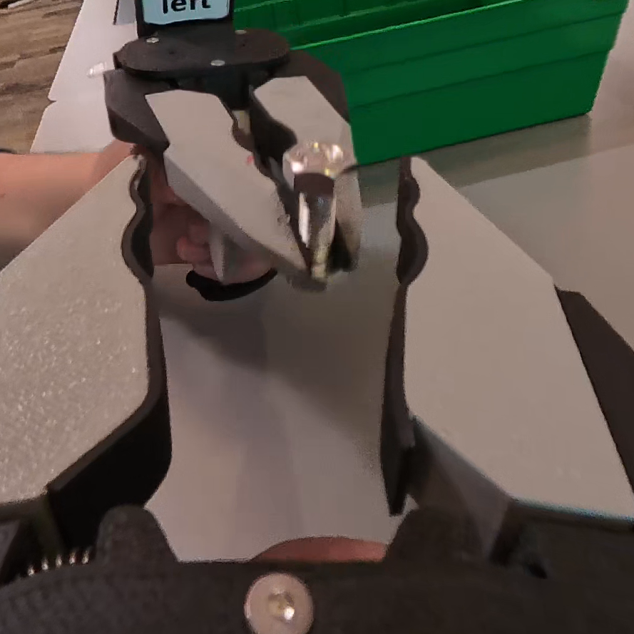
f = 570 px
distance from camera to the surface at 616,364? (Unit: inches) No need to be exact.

About 3 inches.

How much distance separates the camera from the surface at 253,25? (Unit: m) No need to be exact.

Its depth is about 0.50 metres.

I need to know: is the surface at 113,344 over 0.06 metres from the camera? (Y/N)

Y.

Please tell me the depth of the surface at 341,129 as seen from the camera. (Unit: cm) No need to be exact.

Depth: 19 centimetres.

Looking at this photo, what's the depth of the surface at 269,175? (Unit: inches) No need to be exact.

Roughly 6 inches from the viewpoint.

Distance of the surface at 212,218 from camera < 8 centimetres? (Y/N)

N.

